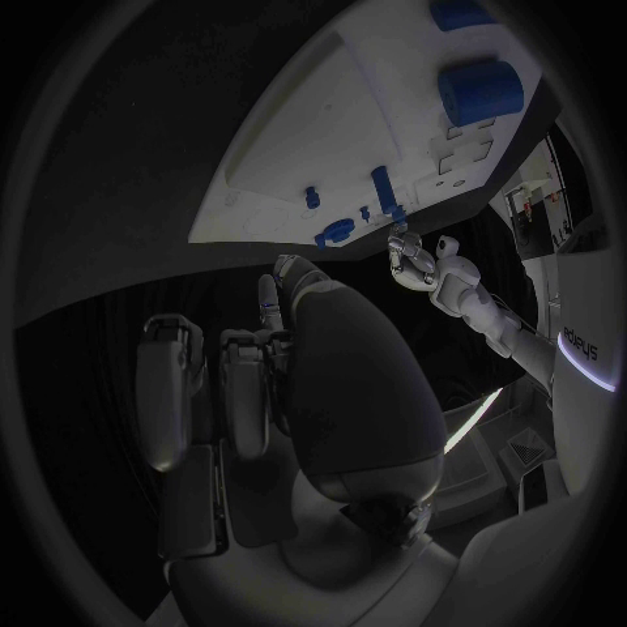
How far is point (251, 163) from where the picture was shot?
93 mm

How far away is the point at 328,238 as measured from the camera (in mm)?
317

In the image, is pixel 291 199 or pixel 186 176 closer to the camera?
pixel 186 176

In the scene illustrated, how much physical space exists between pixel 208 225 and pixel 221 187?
0.175ft

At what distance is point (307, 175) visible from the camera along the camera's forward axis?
12.5cm

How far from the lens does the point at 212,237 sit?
0.599 ft

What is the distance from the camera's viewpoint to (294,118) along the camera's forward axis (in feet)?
0.237

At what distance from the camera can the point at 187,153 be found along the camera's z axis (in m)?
0.081

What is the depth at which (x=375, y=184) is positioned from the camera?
144 millimetres

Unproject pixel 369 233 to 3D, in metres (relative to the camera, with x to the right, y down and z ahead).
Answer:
(0.159, -0.170, 0.433)

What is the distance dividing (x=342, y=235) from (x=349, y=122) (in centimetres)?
22.7

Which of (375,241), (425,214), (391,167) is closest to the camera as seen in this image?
(391,167)

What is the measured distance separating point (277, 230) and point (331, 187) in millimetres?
114

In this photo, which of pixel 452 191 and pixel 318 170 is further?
pixel 452 191

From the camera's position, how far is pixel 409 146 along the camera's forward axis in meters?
0.128

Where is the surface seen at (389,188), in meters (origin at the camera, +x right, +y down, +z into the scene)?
(0.076, -0.093, 0.139)

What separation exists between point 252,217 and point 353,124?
0.442ft

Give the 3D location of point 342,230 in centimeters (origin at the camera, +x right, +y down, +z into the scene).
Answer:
(6.0, -11.7, 29.6)

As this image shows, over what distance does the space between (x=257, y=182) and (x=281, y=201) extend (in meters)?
0.066

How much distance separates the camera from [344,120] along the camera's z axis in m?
0.082

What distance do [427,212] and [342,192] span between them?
1.095 feet

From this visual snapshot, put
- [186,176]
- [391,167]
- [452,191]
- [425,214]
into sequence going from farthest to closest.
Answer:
[425,214], [452,191], [391,167], [186,176]

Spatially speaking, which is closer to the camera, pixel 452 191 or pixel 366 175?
pixel 366 175
